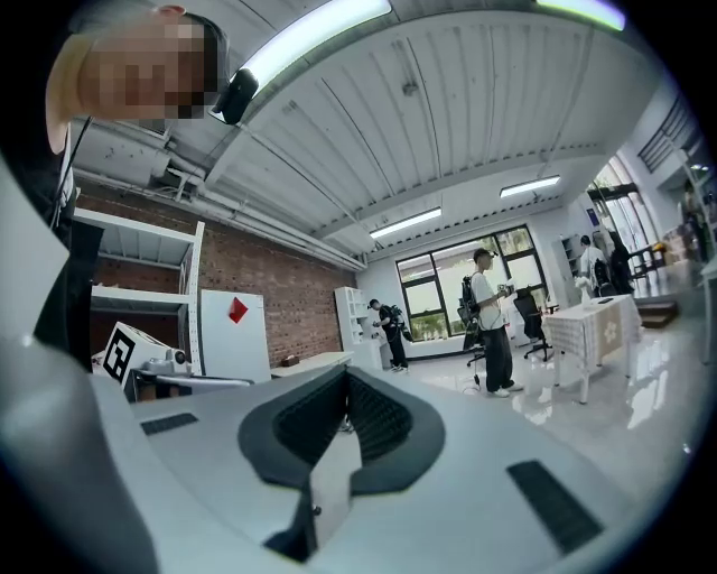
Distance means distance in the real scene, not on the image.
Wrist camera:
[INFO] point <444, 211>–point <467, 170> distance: 1.0 m
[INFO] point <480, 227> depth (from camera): 3.0 m
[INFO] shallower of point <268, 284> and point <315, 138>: point <315, 138>
